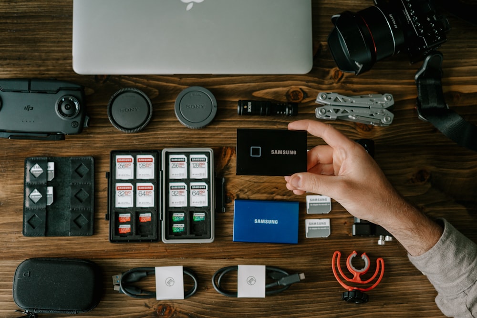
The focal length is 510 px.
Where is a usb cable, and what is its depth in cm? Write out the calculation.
Location: (270, 273)
Opposite edges: (212, 281), (304, 278)
Apparent size = √((304 - 212)² + (281 - 278)²) = 92 px
Actual size ≈ 12.0 cm
Depth = focal length · actual size / apparent size = 510 · 12.0 / 92 = 66.5 cm
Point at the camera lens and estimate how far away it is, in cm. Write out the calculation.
Location: (365, 37)
Opposite edges: (332, 54), (399, 20)
Apparent size = √((399 - 332)² + (54 - 20)²) = 75 px
Actual size ≈ 9.4 cm
Depth = focal length · actual size / apparent size = 510 · 9.4 / 75 = 63.9 cm
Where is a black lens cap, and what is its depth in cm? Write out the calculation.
Location: (129, 110)
Opposite edges: (118, 90), (141, 129)
Apparent size = √((141 - 118)² + (129 - 90)²) = 45 px
Actual size ≈ 5.9 cm
Depth = focal length · actual size / apparent size = 510 · 5.9 / 45 = 66.9 cm
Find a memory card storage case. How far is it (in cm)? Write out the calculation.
Location: (161, 195)
Opposite edges: (108, 199), (213, 192)
Apparent size = √((213 - 108)² + (199 - 192)²) = 105 px
Actual size ≈ 13.6 cm
Depth = focal length · actual size / apparent size = 510 · 13.6 / 105 = 66.1 cm
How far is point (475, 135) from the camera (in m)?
0.660
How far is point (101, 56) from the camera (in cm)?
64.9
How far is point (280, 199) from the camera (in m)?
0.684
